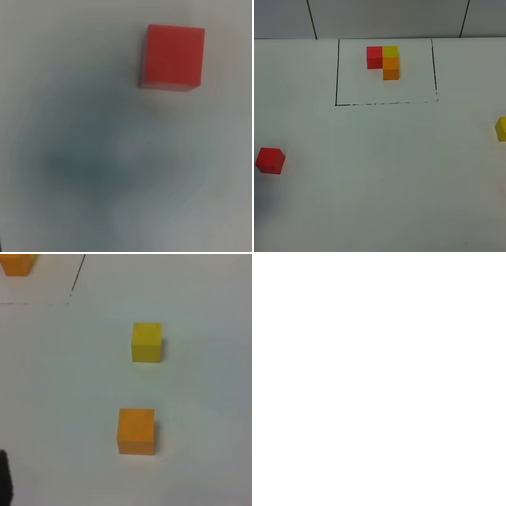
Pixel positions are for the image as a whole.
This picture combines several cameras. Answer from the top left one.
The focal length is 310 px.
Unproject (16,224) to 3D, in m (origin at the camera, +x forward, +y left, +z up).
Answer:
(0.282, 0.097, -0.087)

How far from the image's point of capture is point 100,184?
285 millimetres

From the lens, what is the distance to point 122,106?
0.929 feet

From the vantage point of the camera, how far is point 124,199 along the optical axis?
0.941ft

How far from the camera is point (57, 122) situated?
281mm

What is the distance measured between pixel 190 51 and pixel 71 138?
0.127 meters

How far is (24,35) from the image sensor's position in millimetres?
278

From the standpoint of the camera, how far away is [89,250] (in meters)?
0.287

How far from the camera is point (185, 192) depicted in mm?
289

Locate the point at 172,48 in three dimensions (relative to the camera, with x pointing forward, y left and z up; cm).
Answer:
(23.2, -3.4, 5.8)

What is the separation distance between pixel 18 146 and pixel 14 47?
8.8 centimetres

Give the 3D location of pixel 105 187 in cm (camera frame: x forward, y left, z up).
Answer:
(28.5, 1.8, -5.6)

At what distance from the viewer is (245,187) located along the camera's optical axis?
292 mm

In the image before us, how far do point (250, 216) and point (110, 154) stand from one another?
0.140m

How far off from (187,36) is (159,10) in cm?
6.6

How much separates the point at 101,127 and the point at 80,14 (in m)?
0.103

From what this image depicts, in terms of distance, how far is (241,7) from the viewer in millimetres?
286

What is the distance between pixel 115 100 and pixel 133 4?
89 millimetres
